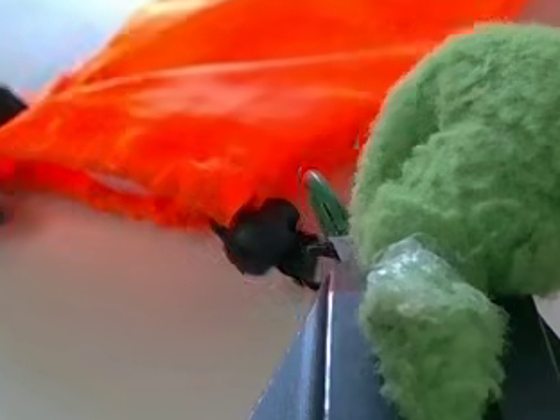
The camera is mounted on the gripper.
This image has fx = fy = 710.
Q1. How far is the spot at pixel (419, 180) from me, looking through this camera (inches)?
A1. 3.1

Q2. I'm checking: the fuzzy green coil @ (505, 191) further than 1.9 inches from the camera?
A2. Yes

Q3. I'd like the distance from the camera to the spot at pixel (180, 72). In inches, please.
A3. 9.1

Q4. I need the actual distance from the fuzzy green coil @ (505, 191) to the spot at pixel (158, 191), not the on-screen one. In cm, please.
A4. 15.3

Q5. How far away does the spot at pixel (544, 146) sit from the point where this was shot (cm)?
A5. 7.4

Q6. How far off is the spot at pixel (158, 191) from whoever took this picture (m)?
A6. 0.214

